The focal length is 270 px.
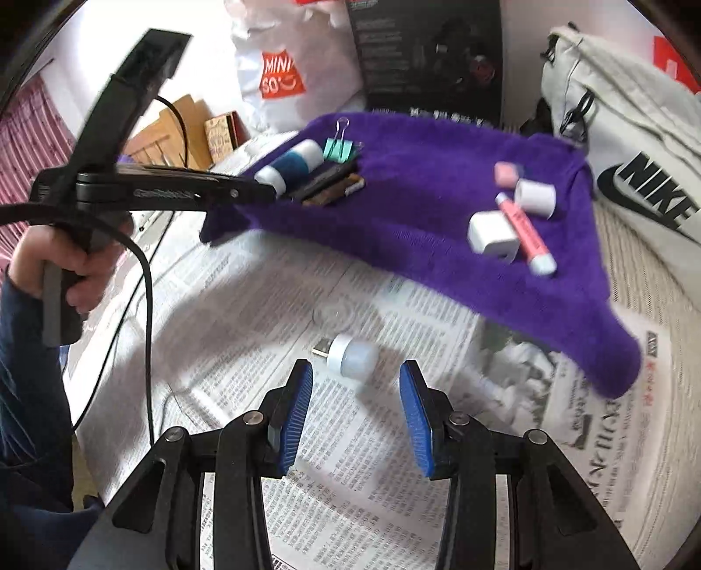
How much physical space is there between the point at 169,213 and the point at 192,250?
0.505 ft

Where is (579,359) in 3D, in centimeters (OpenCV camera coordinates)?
(13.4, 3.6, 11.8)

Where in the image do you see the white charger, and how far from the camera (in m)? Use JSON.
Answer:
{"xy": [493, 235], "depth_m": 0.152}

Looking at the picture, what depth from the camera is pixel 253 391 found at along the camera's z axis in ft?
0.499

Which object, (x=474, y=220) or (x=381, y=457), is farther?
(x=474, y=220)

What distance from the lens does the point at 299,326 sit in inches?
6.87

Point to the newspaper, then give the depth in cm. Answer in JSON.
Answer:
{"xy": [246, 333], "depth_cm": 17.8}

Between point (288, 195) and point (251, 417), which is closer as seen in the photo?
point (251, 417)

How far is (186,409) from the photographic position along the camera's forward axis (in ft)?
0.485

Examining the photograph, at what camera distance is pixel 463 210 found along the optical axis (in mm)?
203

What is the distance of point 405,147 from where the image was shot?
0.914ft

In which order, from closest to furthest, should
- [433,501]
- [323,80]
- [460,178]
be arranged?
[433,501] < [460,178] < [323,80]

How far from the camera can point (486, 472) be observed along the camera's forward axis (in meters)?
0.052

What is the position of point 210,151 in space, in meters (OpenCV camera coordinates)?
(-0.492, -0.495, 0.709)

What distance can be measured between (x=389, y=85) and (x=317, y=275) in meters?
0.324

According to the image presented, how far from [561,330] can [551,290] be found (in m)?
0.026

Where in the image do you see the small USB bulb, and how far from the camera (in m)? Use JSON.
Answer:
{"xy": [351, 354], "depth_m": 0.135}

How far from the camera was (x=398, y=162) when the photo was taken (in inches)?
10.34

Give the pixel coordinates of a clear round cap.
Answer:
[334,314]

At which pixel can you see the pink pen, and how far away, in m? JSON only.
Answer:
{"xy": [526, 230], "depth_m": 0.166}

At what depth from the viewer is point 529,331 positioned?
13.8 cm

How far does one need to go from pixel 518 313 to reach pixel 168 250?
0.355 metres
